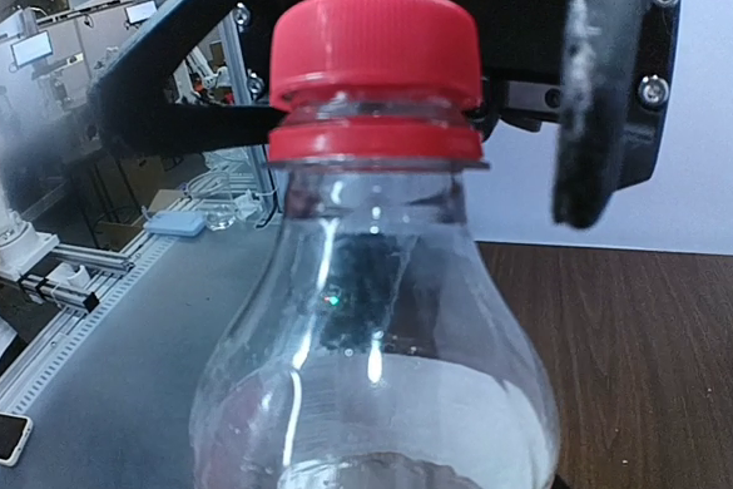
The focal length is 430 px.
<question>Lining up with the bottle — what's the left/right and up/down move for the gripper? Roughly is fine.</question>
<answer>0 centimetres to the left, 5 centimetres up.</answer>
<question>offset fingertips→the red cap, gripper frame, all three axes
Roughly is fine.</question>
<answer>1 centimetre to the left, 9 centimetres up, 1 centimetre back.</answer>
